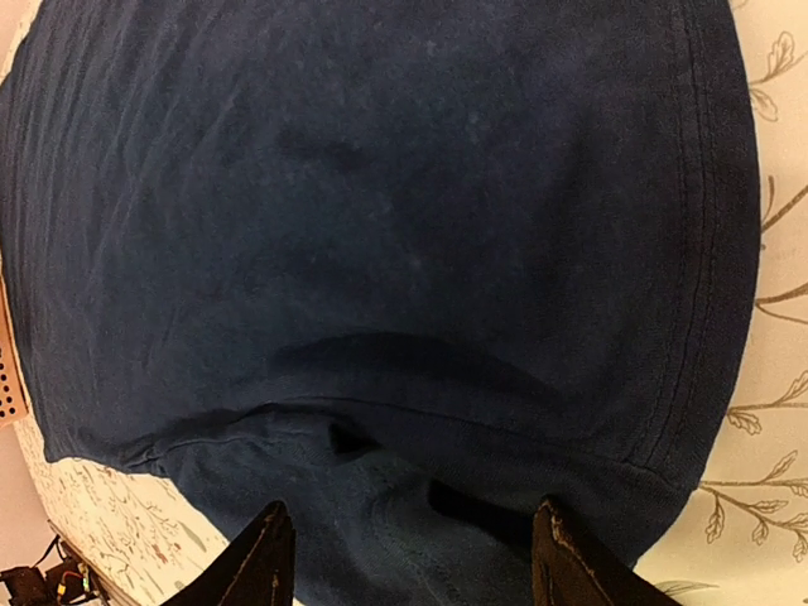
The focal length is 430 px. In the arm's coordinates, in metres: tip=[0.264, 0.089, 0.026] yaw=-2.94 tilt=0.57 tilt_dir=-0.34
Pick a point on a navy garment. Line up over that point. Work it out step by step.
Navy garment: at (397, 268)
Where the gripper would land: (438, 489)
Gap right in the picture ≈ -0.012 m
Gap up in the picture ≈ 0.058 m
Picture right, in the arm's axes = (cos(yaw), sin(yaw)) = (cos(-2.94), sin(-2.94)) = (-0.980, -0.200)
Picture up, in the arm's axes = (-sin(yaw), cos(yaw)) = (0.200, -0.980)
Move = gap right · picture right + gap up · picture up = -0.012 · (-0.980, -0.200) + 0.058 · (0.200, -0.980) = (0.023, -0.054) m
Target = tip + move = (0.264, 0.089) + (0.023, -0.054) = (0.287, 0.035) m
Distance to move = √(0.023² + (-0.054)²) = 0.059 m
Lined up before the move (within 0.02 m)? 0.059 ≥ 0.02, so no
